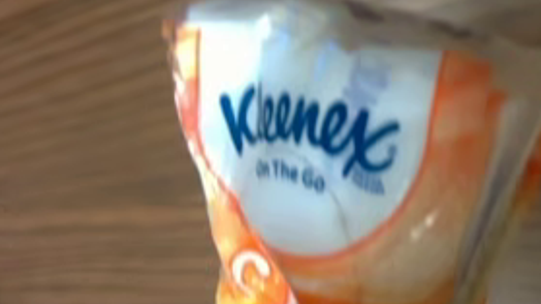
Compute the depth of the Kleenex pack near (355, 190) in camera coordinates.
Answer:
75 millimetres, roughly.
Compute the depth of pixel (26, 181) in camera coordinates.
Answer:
332 millimetres, roughly.
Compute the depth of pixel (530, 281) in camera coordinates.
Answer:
248 millimetres, roughly.
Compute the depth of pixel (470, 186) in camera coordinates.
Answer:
73 millimetres, roughly.
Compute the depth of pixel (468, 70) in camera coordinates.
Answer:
72 millimetres, roughly.
